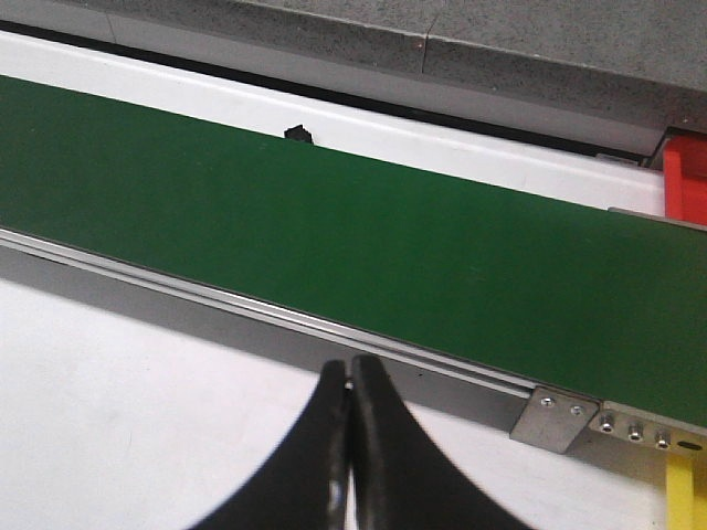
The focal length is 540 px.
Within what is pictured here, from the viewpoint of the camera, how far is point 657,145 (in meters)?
0.499

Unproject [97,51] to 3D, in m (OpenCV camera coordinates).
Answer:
(-0.294, -0.234, 0.640)

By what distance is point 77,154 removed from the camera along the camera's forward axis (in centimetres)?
41.7

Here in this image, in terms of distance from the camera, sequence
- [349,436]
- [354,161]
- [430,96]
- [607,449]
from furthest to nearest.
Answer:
1. [430,96]
2. [354,161]
3. [607,449]
4. [349,436]

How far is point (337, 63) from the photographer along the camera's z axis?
0.542 metres

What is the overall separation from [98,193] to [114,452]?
0.577ft

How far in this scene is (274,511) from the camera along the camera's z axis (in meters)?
0.063

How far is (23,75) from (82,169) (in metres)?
0.291

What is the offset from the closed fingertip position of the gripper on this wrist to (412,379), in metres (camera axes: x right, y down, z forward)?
(0.040, 0.056, 0.259)

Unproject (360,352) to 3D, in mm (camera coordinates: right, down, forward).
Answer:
(7, 67, 364)

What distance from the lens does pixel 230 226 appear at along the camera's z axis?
367 millimetres

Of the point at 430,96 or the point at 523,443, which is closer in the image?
the point at 523,443

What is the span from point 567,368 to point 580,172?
0.266 m

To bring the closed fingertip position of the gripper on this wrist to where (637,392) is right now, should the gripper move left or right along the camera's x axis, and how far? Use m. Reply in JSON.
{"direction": "right", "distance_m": 0.151}

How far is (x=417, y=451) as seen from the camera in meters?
0.078

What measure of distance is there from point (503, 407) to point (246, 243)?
201 mm

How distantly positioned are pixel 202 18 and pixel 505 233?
0.384m

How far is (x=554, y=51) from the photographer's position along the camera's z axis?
46.8 cm

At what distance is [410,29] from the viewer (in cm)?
49.1

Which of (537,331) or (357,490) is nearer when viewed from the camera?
(357,490)

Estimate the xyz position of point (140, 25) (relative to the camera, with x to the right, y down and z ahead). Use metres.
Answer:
(-0.228, -0.247, 0.599)

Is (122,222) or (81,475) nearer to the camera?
(81,475)

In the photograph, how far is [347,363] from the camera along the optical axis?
1.256 ft

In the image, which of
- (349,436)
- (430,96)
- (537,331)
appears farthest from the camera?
(430,96)

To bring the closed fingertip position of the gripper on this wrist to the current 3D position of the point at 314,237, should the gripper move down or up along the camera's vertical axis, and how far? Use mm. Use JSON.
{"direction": "up", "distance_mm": 41}

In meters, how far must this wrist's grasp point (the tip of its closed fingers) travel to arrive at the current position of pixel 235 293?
0.228

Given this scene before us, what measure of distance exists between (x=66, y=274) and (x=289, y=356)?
19.3 cm
